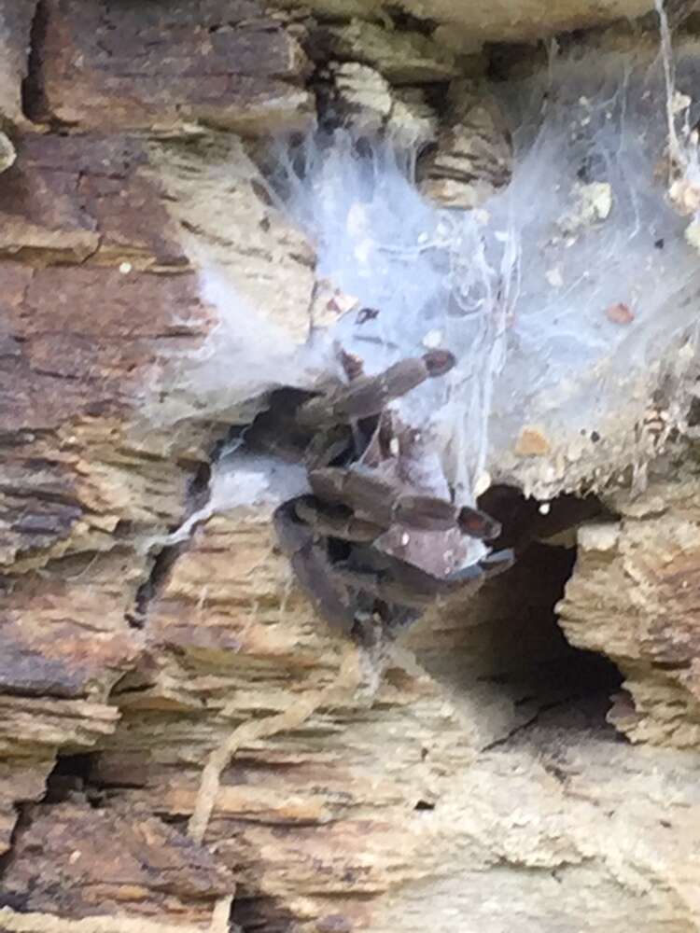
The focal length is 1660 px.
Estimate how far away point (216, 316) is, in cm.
22.3
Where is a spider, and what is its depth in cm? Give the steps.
Location: (364, 498)
Endpoints: (342, 355), (398, 619)
Span in the image = √((398 − 342)² + (619 − 355)²) = 270 px
Real span ≈ 3.6 cm
Distance = focal length × real span ÷ span in the image = 1660 × 3.6 ÷ 270 = 22.1 cm
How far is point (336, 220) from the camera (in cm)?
24.1
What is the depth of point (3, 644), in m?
0.224
